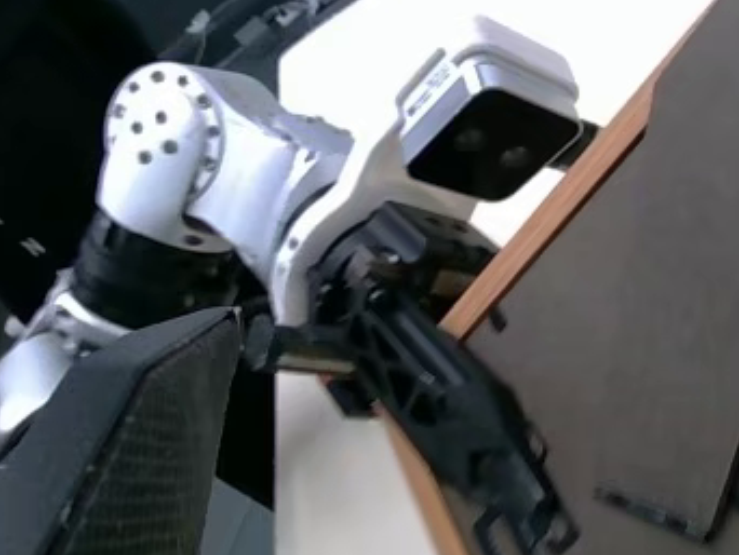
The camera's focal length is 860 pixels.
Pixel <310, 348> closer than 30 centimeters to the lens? Yes.
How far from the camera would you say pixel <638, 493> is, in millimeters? About 168 millimeters from the camera.
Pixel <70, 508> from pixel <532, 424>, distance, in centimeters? I get 15.0 centimeters.
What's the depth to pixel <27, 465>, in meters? Approximately 0.068 meters.
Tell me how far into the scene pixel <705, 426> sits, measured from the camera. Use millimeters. Roughly 156 millimeters.
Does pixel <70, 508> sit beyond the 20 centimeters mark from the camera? No.
